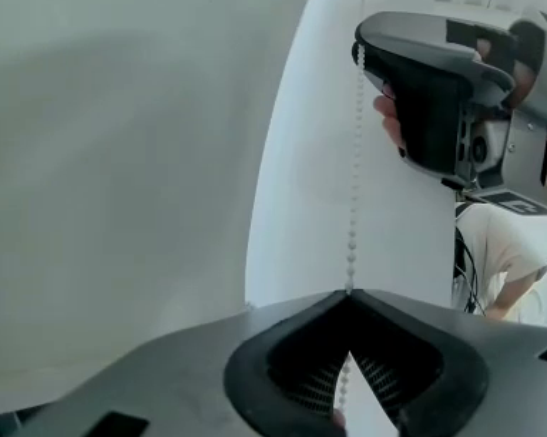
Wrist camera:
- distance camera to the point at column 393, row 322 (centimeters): 6.4
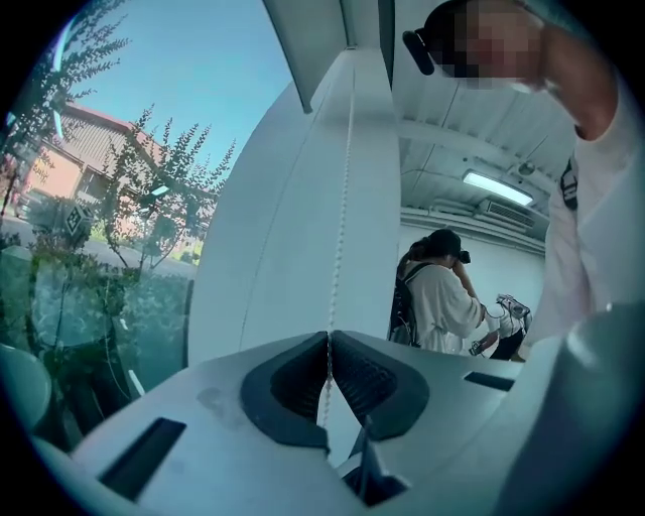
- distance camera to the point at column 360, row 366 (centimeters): 7.1
